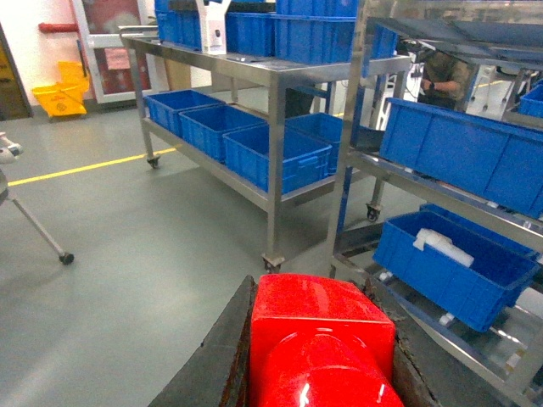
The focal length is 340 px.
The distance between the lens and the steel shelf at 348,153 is 1080 millimetres.
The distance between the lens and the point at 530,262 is 1145 millimetres.
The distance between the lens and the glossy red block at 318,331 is 76 millimetres.
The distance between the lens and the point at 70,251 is 1705 millimetres.
